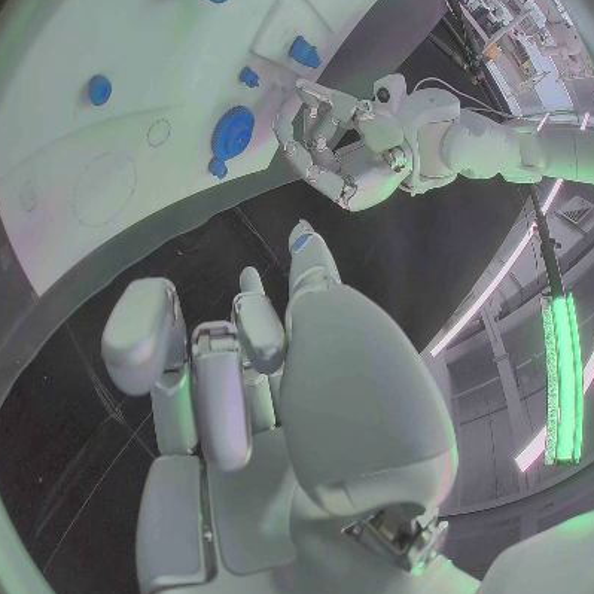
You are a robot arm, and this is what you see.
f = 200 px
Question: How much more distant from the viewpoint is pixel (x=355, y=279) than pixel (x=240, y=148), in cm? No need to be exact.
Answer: roughly 83 cm

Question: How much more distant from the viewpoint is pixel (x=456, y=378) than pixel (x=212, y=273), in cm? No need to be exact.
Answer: roughly 159 cm

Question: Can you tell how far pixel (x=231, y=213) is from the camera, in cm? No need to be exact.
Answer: roughly 92 cm

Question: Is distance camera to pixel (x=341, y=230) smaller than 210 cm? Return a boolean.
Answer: true

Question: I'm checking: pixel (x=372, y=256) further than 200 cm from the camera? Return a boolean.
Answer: false

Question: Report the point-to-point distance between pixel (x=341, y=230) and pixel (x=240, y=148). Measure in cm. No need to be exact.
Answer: roughly 80 cm

